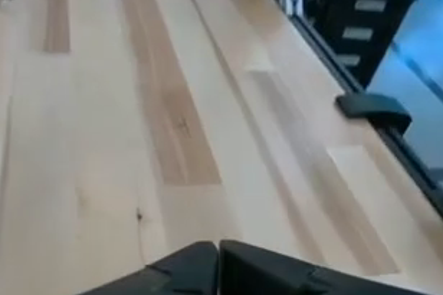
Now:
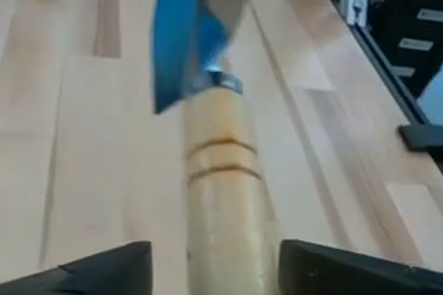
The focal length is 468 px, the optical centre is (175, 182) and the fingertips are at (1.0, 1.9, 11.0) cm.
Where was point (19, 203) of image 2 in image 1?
out of view
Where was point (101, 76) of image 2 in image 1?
[52, 69]
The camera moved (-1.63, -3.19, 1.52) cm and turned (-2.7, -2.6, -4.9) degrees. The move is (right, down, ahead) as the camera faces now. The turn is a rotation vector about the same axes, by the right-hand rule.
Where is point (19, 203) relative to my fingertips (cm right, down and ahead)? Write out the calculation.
In image 1: out of view, so can't triangulate
Depth by eye ~ 25.2 cm
Right of the camera = (x - centre x) * depth / focal length = (19 - 175) * 25.2 / 468 = -8.4 cm
Down from the camera = (y - centre y) * depth / focal length = (203 - 182) * 25.2 / 468 = 1.1 cm
Offset = (right, down, depth) - fingertips = (-8.4, 1.1, 25.2) - (1.0, 1.9, 11.0) = (-9.4, -0.8, 14.2) cm
Would the fingertips close on that exact spot? no
